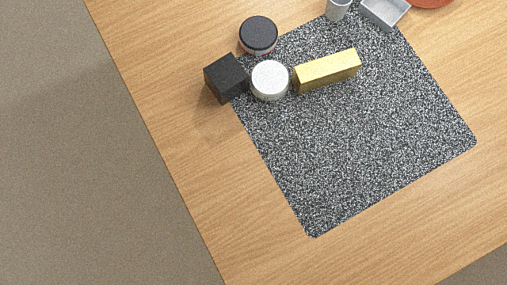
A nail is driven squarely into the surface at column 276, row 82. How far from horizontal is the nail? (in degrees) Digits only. 90
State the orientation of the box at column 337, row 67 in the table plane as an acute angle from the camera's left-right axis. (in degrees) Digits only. 20
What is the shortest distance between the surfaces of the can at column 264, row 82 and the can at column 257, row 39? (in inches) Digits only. 0.9
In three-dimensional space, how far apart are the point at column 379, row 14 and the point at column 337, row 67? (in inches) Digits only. 8.1
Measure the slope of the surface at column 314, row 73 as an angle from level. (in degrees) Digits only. 0
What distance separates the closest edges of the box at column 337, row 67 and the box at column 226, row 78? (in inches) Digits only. 3.7
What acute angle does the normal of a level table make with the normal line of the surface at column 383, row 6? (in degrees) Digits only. 0
